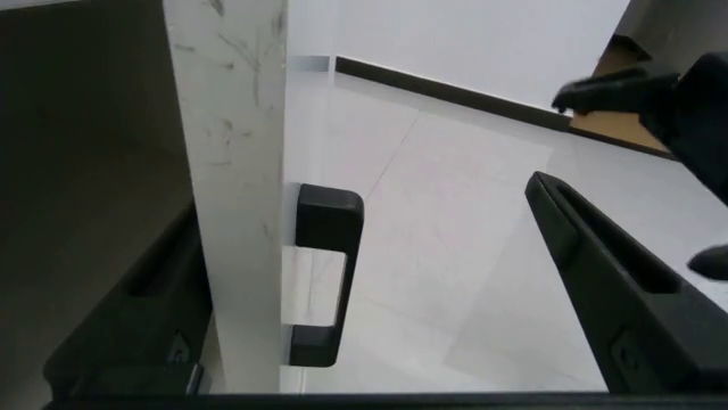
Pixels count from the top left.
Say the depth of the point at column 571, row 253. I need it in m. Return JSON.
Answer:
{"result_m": 0.099}
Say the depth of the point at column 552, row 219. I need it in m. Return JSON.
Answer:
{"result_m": 0.106}
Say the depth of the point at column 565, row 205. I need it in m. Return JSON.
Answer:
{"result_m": 0.103}
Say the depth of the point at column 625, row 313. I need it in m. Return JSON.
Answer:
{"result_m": 0.078}
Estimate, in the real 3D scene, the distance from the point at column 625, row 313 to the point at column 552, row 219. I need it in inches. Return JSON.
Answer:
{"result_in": 1.3}
